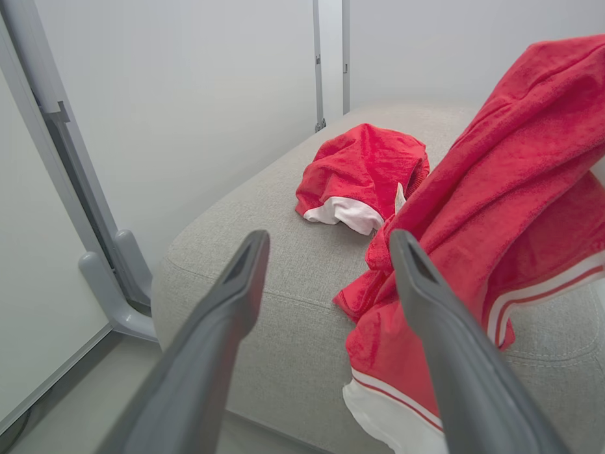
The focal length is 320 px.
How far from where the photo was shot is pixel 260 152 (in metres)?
1.098

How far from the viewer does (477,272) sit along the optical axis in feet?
0.565

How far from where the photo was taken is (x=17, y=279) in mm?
532

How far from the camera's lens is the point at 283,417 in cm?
40.7

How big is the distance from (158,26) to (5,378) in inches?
27.18

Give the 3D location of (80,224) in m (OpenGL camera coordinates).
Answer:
(-0.397, 0.005, -0.611)

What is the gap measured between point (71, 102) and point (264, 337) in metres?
0.521

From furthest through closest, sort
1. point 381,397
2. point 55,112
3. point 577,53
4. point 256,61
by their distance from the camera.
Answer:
point 256,61 > point 55,112 > point 381,397 > point 577,53

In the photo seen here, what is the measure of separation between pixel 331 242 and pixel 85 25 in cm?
56.3

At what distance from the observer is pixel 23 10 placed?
471mm

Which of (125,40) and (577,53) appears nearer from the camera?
(577,53)

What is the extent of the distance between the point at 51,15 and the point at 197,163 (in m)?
0.400

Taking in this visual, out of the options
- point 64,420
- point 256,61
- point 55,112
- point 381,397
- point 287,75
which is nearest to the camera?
point 381,397

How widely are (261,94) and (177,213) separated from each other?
0.487 metres

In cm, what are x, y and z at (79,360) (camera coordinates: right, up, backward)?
(-46.7, -28.0, -71.5)

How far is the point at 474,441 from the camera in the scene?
52mm

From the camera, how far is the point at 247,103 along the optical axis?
38.73 inches

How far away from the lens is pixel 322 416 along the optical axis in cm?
36.5

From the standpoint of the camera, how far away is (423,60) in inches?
46.41

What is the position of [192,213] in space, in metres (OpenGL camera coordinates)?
(-0.282, 0.036, -0.866)

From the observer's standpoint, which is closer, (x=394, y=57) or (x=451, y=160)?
(x=451, y=160)

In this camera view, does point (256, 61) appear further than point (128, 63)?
Yes

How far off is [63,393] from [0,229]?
1.149ft
